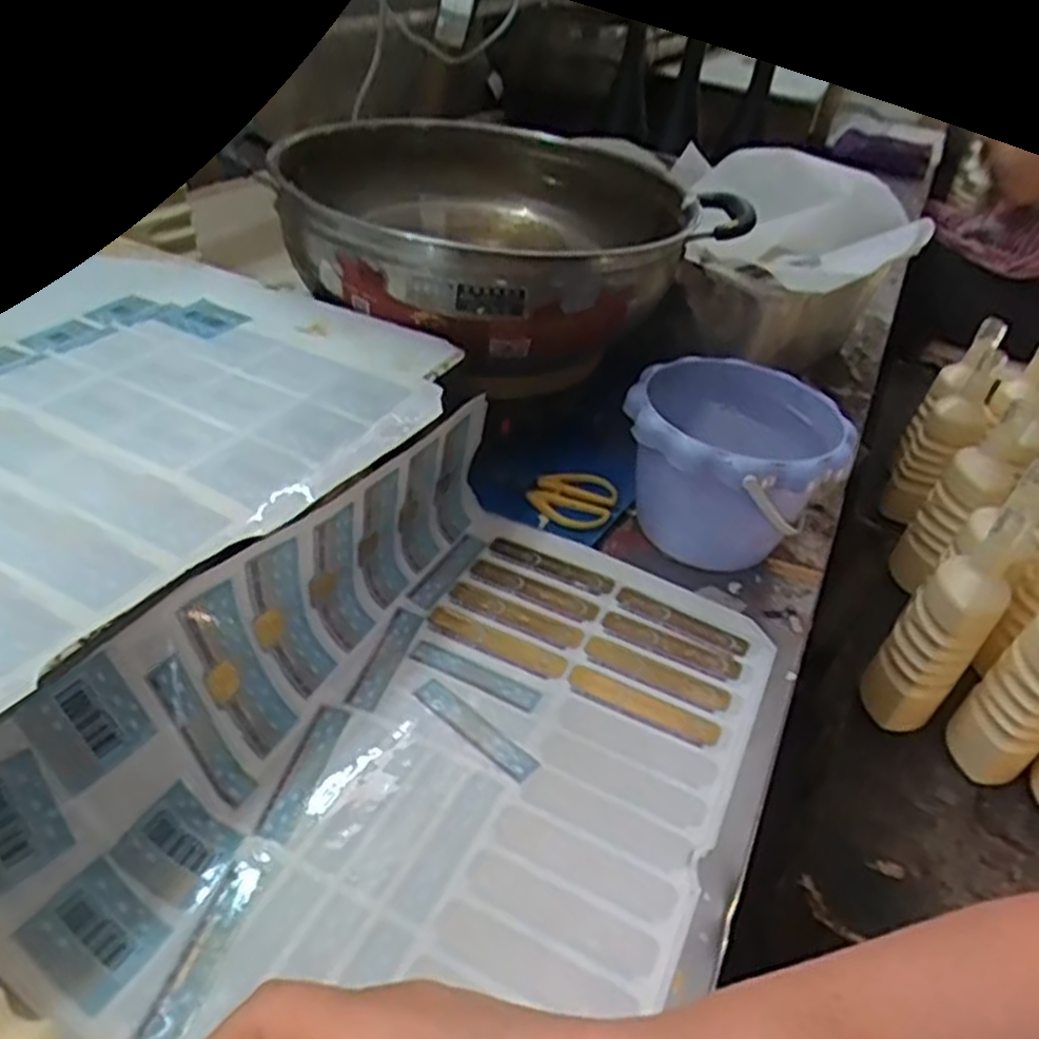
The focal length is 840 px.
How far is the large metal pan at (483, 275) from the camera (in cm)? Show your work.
Opposite edges: (286, 137), (743, 235)
True size ≈ 37.3 cm
Apparent size = √((743 − 286)² + (235 − 137)²) = 467 px
Depth = focal length × true size / apparent size = 840 × 37.3 / 467 = 67.1 cm
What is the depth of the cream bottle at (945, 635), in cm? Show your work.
Opposite edges: (1022, 512), (879, 727)
True size ≈ 25.4 cm
Apparent size = √((1022 − 879)² + (727 − 512)²) = 258 px
Depth = focal length × true size / apparent size = 840 × 25.4 / 258 = 82.7 cm
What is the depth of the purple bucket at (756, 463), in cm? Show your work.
Opposite edges: (633, 440), (859, 440)
True size ≈ 16.6 cm
Apparent size = 859 − 633 = 226 px
Depth = focal length × true size / apparent size = 840 × 16.6 / 226 = 61.7 cm
